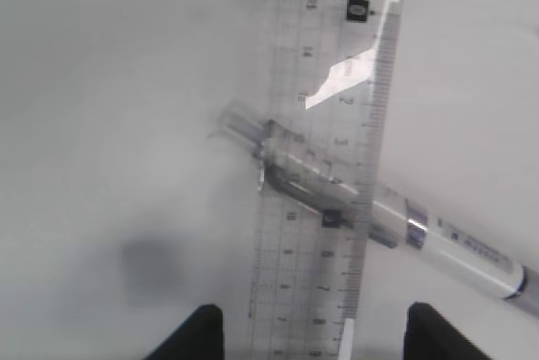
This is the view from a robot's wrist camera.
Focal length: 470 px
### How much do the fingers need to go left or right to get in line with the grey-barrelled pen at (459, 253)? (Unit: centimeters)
Right by 3.9 cm

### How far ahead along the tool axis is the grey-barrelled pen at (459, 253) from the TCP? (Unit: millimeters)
15 mm

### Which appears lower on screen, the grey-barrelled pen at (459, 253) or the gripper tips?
The gripper tips

